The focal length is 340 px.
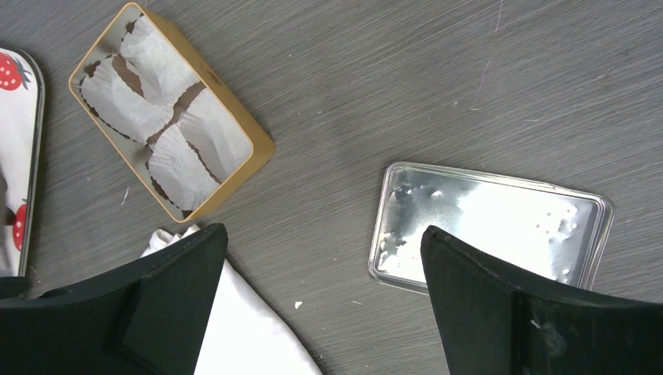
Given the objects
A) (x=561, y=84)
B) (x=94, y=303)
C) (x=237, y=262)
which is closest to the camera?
(x=94, y=303)

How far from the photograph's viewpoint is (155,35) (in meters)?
0.35

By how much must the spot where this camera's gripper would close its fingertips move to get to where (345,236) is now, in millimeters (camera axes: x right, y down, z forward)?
(22, 27, 196)

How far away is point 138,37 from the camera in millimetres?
349

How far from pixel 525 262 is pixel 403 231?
11.3cm

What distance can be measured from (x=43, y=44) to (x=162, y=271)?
0.47 m

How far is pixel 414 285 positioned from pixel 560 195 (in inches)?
6.05

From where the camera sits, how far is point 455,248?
4.43 inches

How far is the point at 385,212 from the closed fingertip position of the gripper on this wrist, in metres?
0.19

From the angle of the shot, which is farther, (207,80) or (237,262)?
(237,262)

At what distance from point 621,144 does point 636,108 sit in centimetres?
3.0

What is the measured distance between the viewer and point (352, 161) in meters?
0.33

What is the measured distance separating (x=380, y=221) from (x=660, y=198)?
23.4cm

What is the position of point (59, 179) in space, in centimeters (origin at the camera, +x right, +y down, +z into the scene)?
(-33.7, -1.6, 42.0)

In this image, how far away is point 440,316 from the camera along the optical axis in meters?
0.12

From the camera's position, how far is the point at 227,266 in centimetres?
36.3

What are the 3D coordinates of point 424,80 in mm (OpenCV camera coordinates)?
(89, -103, 310)

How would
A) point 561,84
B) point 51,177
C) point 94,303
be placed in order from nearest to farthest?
point 94,303
point 561,84
point 51,177

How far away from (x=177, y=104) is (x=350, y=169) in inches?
7.74

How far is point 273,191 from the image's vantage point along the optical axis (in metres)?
0.36

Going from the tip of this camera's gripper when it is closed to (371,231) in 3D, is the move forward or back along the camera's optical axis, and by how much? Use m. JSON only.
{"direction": "forward", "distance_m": 0.189}

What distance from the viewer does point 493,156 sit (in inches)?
12.00

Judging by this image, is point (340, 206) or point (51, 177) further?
point (51, 177)

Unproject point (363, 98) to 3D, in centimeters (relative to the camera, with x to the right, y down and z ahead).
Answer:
(3.4, -9.0, 32.4)

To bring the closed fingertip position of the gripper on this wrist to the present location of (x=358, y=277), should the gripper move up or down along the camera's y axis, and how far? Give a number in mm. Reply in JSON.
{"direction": "down", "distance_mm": 70}

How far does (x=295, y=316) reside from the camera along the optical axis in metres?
0.37

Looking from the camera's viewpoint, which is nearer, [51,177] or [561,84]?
[561,84]
